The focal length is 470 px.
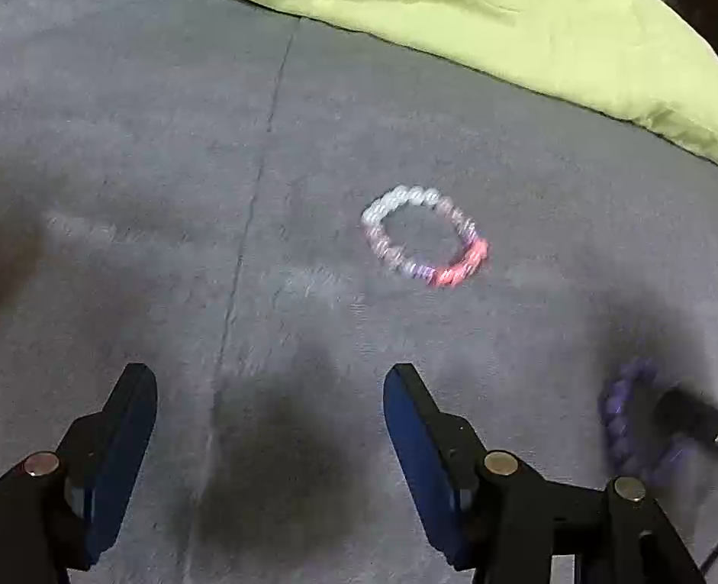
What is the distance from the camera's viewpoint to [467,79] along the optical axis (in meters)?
0.301

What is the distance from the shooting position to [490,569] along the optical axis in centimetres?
5.9

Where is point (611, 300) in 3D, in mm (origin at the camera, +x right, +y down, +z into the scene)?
(133, 7, 219)

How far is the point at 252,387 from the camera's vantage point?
0.481 ft

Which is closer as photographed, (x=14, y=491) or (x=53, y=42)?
(x=14, y=491)

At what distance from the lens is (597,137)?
12.47 inches

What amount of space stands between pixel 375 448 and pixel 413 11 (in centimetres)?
29.0

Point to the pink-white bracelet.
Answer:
(424, 243)

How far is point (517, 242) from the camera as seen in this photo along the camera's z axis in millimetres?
219

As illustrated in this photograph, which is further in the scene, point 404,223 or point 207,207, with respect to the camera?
point 404,223

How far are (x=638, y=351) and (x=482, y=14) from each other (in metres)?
0.256

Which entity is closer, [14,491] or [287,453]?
[14,491]

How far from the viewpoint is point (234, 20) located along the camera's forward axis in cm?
26.2

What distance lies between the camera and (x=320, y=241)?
0.186 m

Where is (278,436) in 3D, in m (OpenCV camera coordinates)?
(-0.024, 0.046, 0.141)

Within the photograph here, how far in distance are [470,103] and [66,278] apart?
25.3cm

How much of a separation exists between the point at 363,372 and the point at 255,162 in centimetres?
10.5

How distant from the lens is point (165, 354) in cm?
14.3
